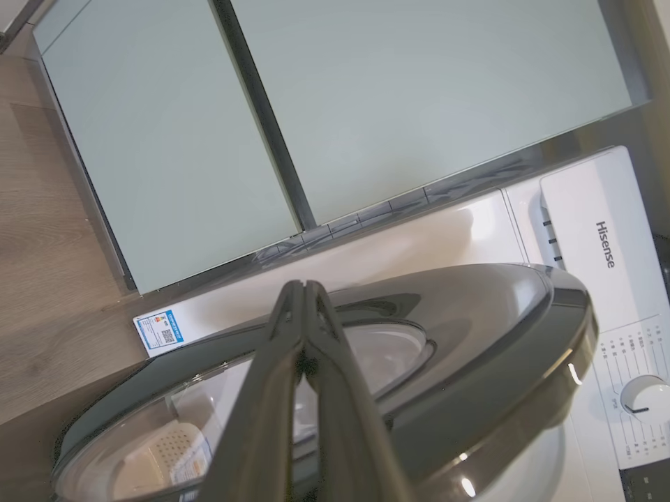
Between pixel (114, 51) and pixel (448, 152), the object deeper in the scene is pixel (114, 51).
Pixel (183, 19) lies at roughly 0.435 metres from the camera.
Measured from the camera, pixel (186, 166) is 0.498 metres away.
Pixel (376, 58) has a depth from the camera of 0.386 metres.
